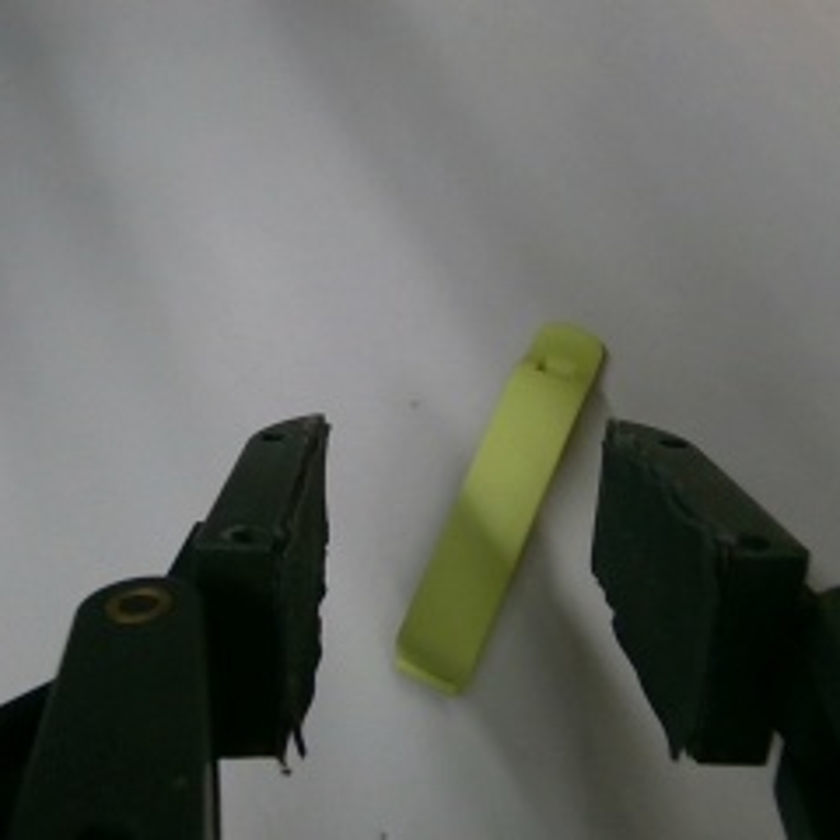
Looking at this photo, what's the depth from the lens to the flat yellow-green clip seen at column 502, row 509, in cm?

12 cm.

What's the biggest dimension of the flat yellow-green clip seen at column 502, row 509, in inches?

3 in.

